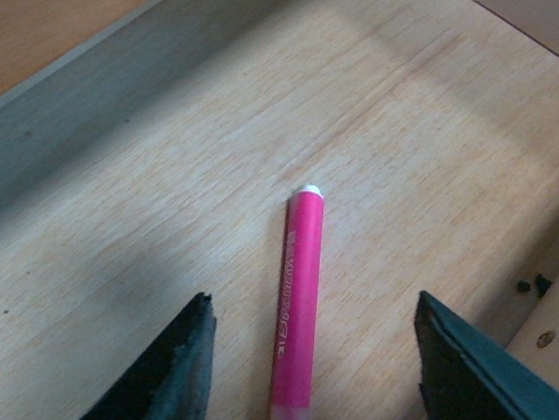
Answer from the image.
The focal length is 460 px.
**Question:** closest to cam between the spot at pixel <216, 187> and the pink marker at <298, 307>?
**Answer:** pink marker at <298, 307>

**Question:** What's the depth to the spot at pixel <495, 350>? Answer in m. Digits only.
**Answer:** 0.078

**Question:** Report the depth value at the spot at pixel <425, 143>. Answer in m. Digits only.
**Answer:** 0.247

**Question:** From where this photo was taken, how far away is the spot at pixel <421, 236>? Answer in m. Digits only.
**Answer:** 0.224

**Question:** I'd like to know which is nearer the camera: the spot at pixel <441, 84> or the spot at pixel <230, 303>.
**Answer:** spot at pixel <230, 303>

**Question:** distance camera the spot at pixel <251, 337>
Answer in m. Digits only.
**Answer:** 0.198

